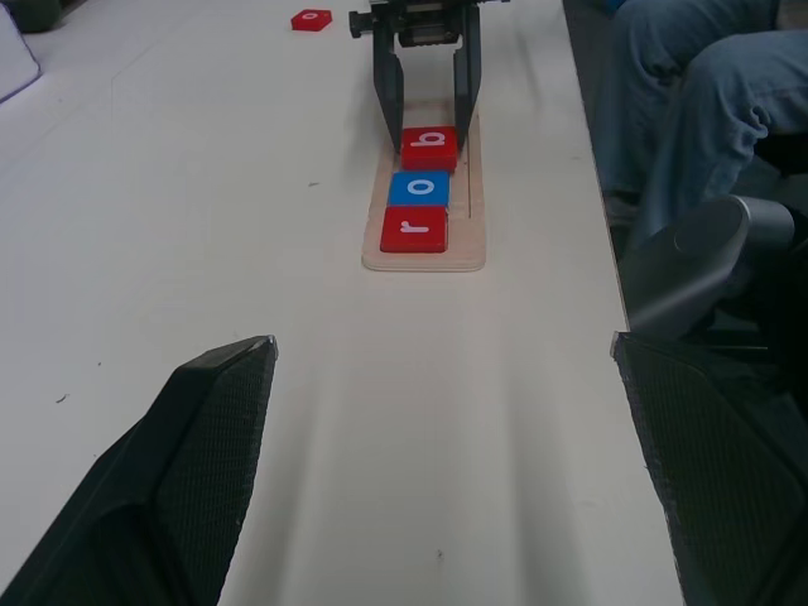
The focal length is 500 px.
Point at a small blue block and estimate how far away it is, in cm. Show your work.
Position in the image: (410, 188)
Endpoints: (390, 189), (448, 189)
Apparent span = 448 − 390 = 58 px
Actual span ≈ 3.0 cm
Distance from the camera = focal length × actual span ÷ apparent span = 500 × 3.0 ÷ 58 = 25.9 cm
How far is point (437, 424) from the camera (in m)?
0.180
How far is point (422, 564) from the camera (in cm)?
15.0
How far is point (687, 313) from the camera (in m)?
0.374
